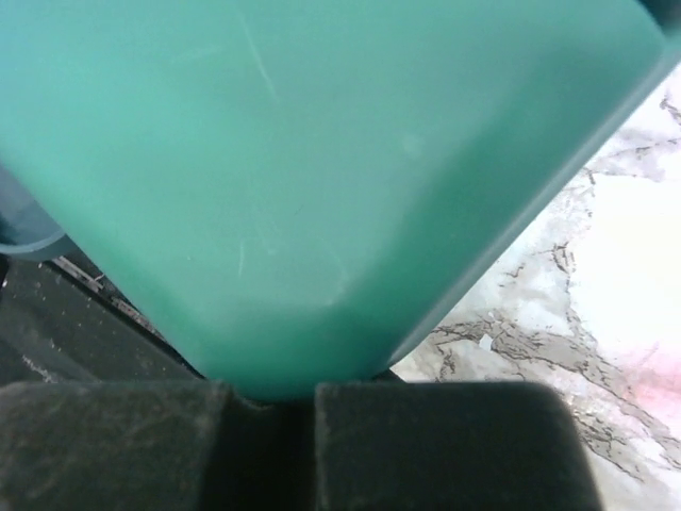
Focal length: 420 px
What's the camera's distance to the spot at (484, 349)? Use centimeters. about 19.5 centimeters
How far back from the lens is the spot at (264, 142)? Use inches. about 2.9 inches
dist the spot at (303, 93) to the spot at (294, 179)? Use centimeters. about 1.5 centimeters
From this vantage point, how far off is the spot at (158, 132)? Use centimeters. about 7.6 centimeters
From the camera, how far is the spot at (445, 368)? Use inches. about 7.9 inches
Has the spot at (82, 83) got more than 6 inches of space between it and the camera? no
